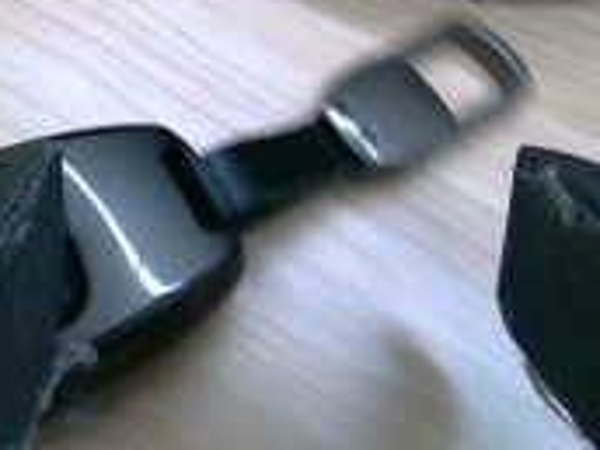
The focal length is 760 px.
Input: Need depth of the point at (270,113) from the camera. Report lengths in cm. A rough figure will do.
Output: Around 14 centimetres
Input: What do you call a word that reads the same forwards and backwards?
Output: It's called a palindrome.
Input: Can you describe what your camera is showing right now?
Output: A glossy dark grey and black object that looks like a key fob, with a short black strap and a metal loop, lies on a pale wood-grain surface between two dark, worn gripper fingers.
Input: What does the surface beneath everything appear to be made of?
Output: It looks like pale wood, or something with a wood-grain finish.
